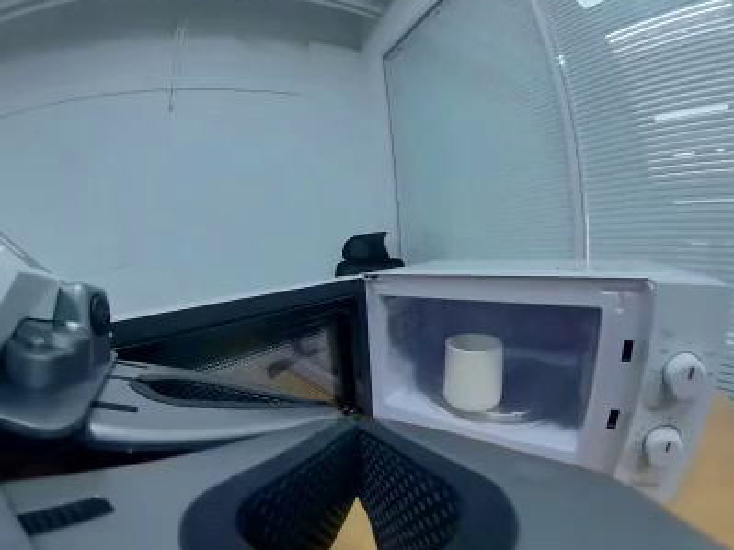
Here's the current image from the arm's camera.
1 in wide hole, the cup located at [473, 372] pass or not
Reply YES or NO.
NO
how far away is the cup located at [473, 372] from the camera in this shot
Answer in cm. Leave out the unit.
36.3
